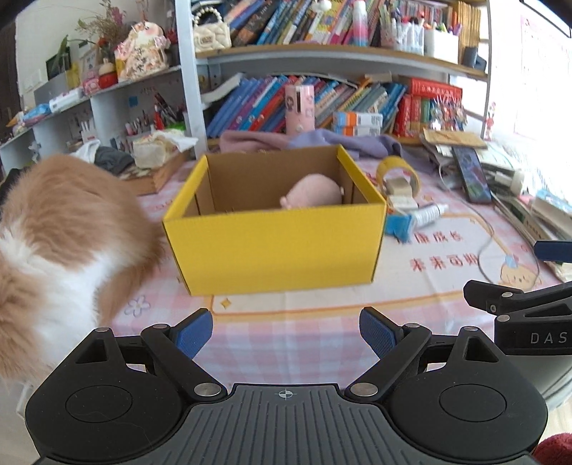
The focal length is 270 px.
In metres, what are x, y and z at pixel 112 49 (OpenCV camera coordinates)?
(-0.618, -0.696, 0.588)

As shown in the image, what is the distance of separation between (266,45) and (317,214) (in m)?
0.610

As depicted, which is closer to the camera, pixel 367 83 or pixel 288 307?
pixel 288 307

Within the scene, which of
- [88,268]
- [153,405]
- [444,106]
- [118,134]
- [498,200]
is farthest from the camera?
[118,134]

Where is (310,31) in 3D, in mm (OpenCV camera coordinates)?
(66, -631, 592)

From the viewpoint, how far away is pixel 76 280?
0.222 meters

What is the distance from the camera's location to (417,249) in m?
0.388

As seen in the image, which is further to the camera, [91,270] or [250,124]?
[250,124]

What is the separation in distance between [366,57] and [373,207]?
27.25 inches

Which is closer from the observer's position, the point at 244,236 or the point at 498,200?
the point at 244,236

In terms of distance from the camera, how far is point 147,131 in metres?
0.833

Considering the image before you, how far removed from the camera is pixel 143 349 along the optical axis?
7.7cm

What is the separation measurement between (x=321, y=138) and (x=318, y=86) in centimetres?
20.8

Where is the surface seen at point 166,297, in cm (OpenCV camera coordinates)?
(-16.3, 6.9, 32.8)

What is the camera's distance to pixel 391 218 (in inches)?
15.94

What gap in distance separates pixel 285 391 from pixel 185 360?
3.4cm

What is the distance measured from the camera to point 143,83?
2.703 feet

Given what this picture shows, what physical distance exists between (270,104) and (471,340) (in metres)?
0.819

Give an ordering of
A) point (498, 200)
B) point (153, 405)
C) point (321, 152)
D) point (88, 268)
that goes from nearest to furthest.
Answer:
point (153, 405) < point (88, 268) < point (321, 152) < point (498, 200)

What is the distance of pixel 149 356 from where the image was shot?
77 millimetres

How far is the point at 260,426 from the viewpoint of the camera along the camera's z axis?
1.82 inches

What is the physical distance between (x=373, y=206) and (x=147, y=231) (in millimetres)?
337

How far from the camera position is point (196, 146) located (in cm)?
72.9
